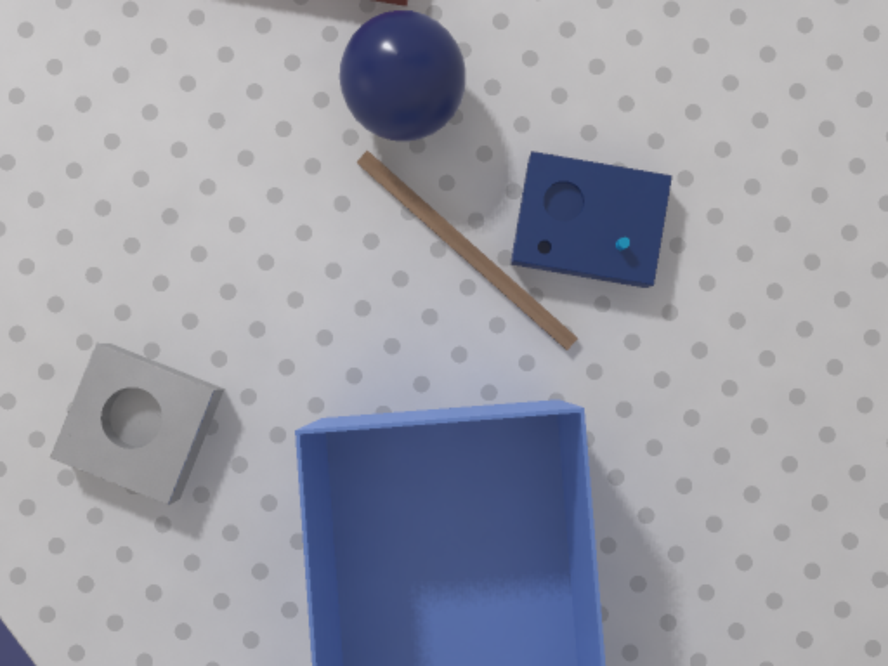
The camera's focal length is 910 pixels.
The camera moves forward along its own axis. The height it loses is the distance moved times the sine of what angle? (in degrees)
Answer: 88 degrees
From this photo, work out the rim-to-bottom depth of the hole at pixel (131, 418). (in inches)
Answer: 0.5 inches
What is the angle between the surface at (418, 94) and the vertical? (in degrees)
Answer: 53 degrees
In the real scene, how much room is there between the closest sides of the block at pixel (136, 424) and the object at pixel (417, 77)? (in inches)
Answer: 5.8 inches
